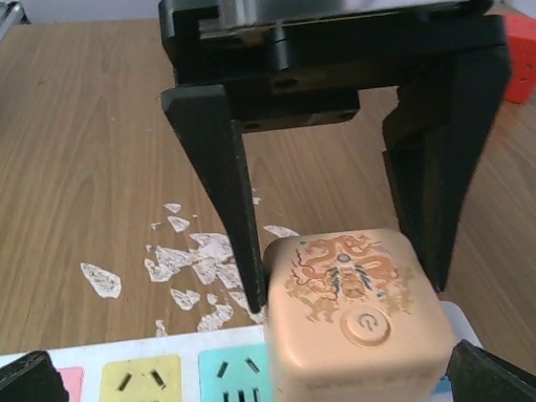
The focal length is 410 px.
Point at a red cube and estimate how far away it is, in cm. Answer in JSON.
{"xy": [532, 37], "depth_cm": 36.6}
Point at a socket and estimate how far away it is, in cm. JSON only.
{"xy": [141, 390], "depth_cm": 17.3}
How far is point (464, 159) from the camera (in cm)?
12.9
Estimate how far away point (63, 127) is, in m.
0.362
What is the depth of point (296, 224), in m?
0.284
